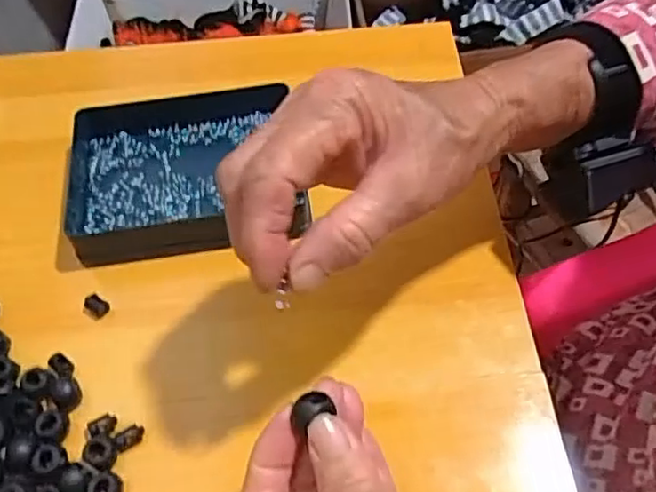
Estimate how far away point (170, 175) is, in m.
0.399
